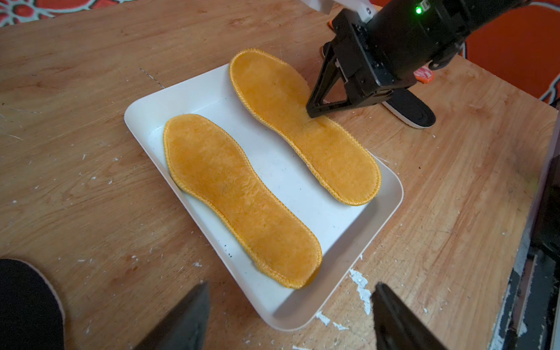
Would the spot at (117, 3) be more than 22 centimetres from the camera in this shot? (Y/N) Y.
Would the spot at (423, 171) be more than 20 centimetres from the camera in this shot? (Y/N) Y.
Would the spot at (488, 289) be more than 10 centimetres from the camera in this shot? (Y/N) Y.
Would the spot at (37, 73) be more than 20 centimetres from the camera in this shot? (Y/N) Y.
